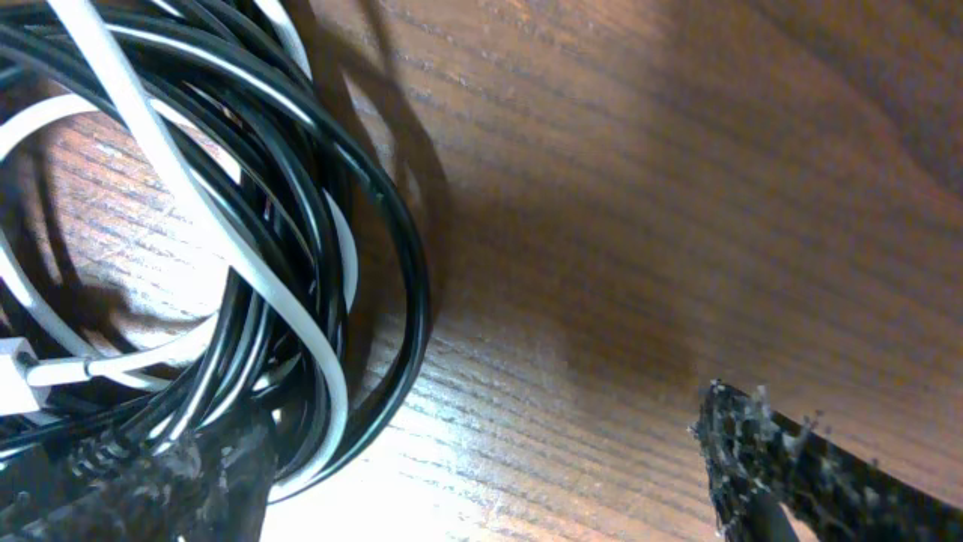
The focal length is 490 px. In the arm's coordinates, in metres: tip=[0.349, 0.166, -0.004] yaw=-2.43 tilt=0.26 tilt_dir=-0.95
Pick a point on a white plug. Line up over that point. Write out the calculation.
White plug: pixel (21, 398)
Going straight down, the gripper lands at: (475, 430)
Error right in the image: about -0.085 m
Error up in the image: about 0.010 m
Image right, in the arm's axes = (cos(yaw), sin(yaw)) = (cos(-2.43), sin(-2.43)) = (-0.757, -0.653)
Image up, in the arm's axes = (-sin(yaw), cos(yaw)) = (0.653, -0.757)
Move = error right * image right + error up * image up = -0.085 * (-0.757, -0.653) + 0.010 * (0.653, -0.757) = (0.071, 0.048) m
New position = tip + move = (0.349, 0.166) + (0.071, 0.048) = (0.420, 0.214) m
Length of the move = sqrt(0.071^2 + 0.048^2) = 0.086 m
Already lined up (within 0.02 m)? 0.086 >= 0.02, so no
